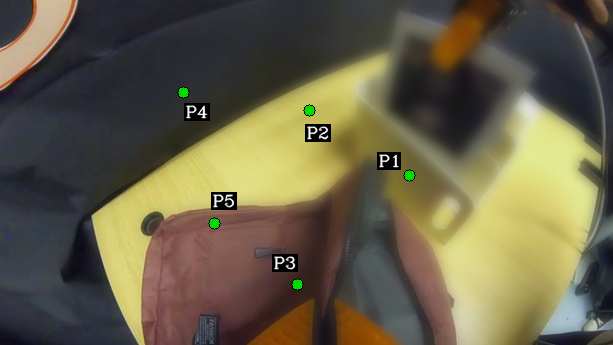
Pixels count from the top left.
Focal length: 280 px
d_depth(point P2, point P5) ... 30 cm
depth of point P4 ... 45 cm
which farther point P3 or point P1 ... point P1
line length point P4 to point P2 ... 29 cm
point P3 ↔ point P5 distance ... 14 cm
